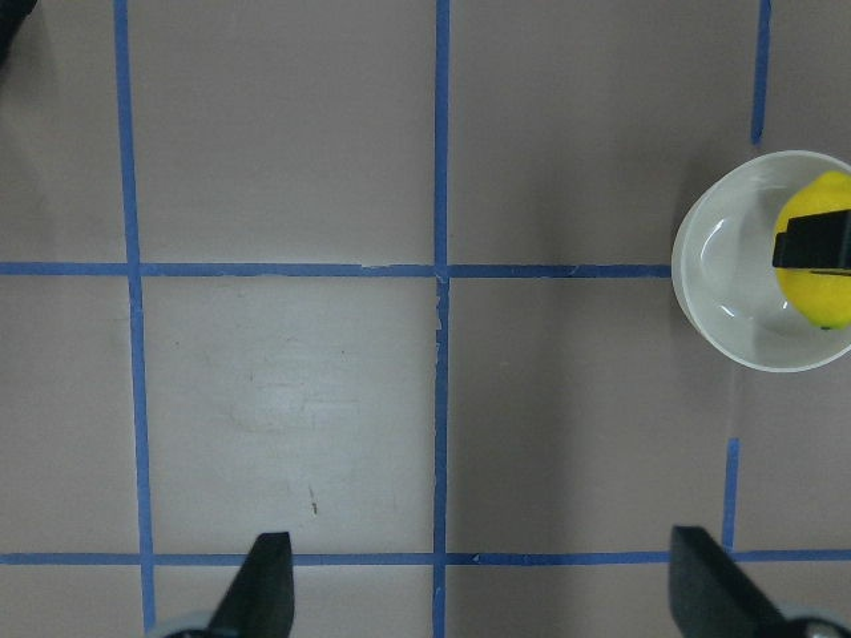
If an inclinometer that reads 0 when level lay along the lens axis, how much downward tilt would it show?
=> 81°.
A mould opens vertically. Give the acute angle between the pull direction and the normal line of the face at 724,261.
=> 3°.
